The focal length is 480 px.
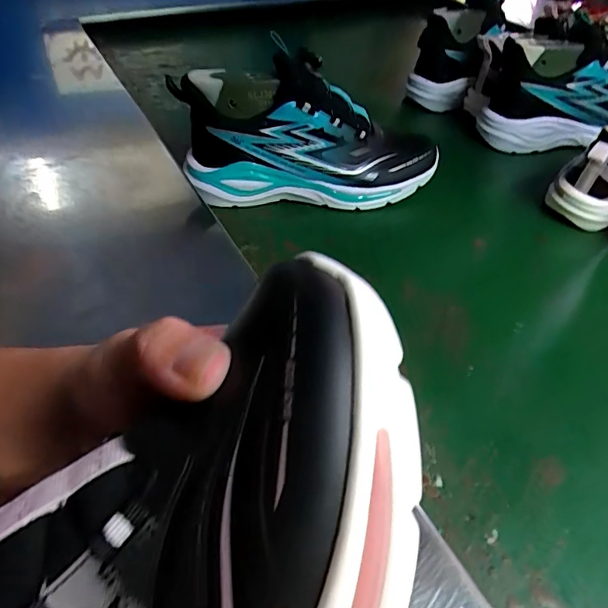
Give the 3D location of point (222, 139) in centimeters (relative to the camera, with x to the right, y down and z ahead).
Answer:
(-8.2, -16.8, 48.9)

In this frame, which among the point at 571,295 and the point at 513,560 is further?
the point at 571,295

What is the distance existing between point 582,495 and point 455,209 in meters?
0.336

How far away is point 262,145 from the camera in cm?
48.9

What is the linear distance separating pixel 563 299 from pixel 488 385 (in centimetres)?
14.9

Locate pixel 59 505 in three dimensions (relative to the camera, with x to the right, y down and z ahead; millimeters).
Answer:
(-65, 53, 127)

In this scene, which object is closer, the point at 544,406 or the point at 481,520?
the point at 481,520

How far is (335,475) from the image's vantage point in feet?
0.368

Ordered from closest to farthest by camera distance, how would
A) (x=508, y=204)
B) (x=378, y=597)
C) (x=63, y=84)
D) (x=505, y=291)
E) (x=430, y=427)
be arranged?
1. (x=378, y=597)
2. (x=430, y=427)
3. (x=505, y=291)
4. (x=508, y=204)
5. (x=63, y=84)

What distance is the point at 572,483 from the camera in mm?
331

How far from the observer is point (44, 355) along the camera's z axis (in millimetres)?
229

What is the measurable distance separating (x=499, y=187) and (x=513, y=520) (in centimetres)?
44.2

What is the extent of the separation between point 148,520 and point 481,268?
445mm

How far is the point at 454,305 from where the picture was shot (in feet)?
1.517

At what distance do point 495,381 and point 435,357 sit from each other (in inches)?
1.98

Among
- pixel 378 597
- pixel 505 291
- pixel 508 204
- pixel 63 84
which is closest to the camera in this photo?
pixel 378 597

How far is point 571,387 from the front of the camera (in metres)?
0.397

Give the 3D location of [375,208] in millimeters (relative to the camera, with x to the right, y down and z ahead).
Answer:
(80, -107, 536)

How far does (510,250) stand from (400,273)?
12.3cm

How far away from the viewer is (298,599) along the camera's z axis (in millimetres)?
108

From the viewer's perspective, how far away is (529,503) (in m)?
0.316

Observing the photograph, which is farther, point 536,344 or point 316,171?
point 316,171

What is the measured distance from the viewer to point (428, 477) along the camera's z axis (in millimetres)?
321
